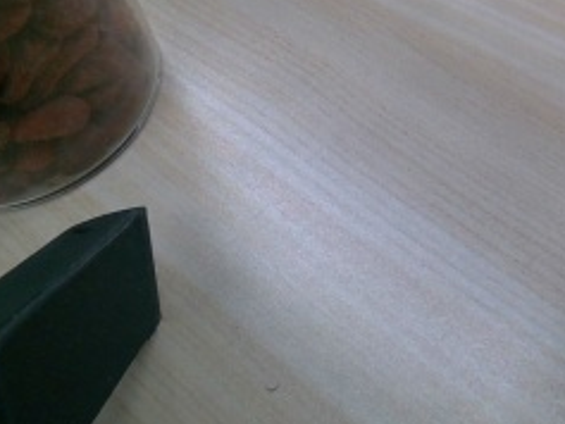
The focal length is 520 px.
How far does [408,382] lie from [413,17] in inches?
3.54

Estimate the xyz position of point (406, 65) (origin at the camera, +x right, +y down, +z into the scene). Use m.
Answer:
(0.030, -0.036, 0.121)

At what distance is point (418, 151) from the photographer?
11.0 cm

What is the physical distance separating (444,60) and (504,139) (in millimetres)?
26

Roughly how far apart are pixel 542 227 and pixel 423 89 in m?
0.042

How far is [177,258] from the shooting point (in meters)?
0.107

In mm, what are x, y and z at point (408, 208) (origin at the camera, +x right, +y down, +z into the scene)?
(26, -1, 105)

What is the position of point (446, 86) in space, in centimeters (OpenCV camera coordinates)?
(3.9, -3.0, 11.7)

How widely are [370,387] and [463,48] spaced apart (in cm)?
8.3

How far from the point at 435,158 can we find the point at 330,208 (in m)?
0.025

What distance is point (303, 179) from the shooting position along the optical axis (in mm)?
111

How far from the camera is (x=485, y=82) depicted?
4.56 inches

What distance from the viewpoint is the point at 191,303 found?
0.102 m

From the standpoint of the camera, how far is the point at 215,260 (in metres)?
0.105

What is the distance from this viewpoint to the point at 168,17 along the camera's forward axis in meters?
0.139

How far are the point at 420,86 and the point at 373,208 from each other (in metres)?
0.034

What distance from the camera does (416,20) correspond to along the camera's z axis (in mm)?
128

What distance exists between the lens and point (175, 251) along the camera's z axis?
10.8 centimetres
